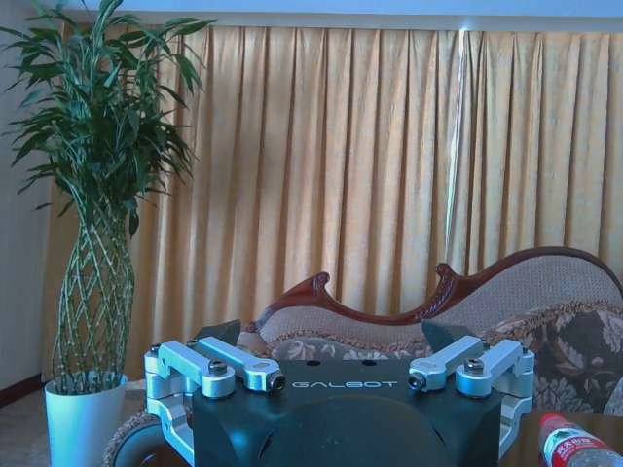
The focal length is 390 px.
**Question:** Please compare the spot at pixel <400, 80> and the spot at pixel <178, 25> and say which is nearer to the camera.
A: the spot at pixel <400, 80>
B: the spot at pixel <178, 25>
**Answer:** B

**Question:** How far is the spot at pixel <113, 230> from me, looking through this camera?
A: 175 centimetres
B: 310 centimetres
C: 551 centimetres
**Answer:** A

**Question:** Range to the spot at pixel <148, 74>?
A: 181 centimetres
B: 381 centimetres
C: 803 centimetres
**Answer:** A

